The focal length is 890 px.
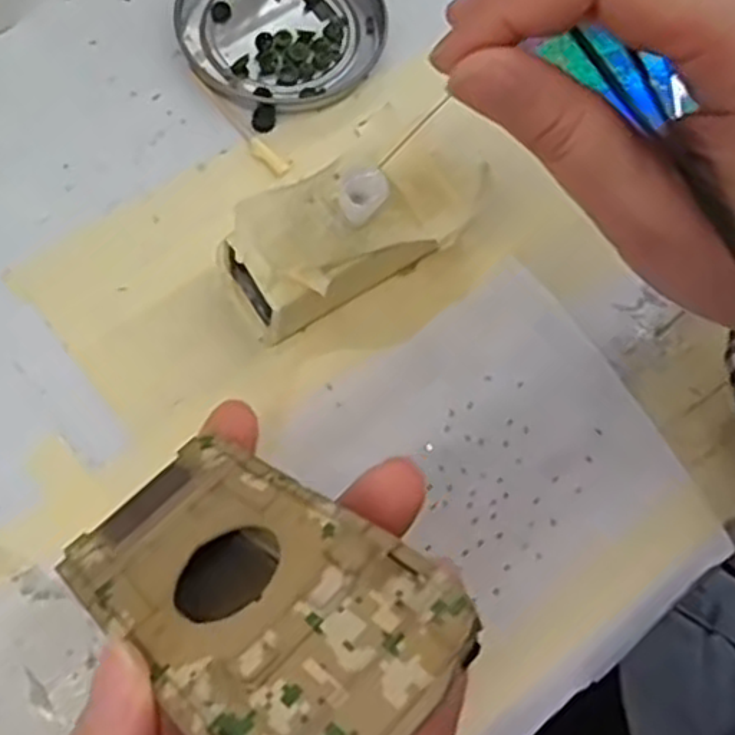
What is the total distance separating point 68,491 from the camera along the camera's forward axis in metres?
0.267

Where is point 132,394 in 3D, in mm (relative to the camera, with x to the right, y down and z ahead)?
(-75, 8, 279)

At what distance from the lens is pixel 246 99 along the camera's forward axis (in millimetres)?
316

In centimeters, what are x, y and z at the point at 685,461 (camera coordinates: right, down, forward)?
(9.8, 2.8, 30.1)

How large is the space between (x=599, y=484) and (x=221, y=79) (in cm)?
19.0

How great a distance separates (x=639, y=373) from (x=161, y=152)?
0.179 meters

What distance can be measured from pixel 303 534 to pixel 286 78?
0.650 feet

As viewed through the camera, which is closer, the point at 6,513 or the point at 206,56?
the point at 6,513

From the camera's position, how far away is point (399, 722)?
14.9 centimetres

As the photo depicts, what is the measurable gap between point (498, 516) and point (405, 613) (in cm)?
12.7

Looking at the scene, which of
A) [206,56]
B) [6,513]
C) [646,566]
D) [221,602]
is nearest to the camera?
[221,602]

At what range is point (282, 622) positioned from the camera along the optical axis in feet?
0.552

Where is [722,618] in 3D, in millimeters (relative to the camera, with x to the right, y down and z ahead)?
(164, 114, 464)

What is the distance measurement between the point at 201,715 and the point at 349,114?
22.4cm

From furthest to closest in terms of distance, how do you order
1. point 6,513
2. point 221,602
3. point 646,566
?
point 646,566 → point 6,513 → point 221,602

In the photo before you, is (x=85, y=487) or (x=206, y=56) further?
(x=206, y=56)

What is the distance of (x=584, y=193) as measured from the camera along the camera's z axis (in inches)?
8.18

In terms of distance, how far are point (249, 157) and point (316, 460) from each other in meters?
0.111

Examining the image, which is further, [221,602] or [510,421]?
[510,421]

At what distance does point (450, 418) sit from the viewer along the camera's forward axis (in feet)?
0.960

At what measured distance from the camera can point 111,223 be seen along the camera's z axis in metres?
0.296

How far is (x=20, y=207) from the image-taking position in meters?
0.292

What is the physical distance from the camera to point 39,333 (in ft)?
0.920
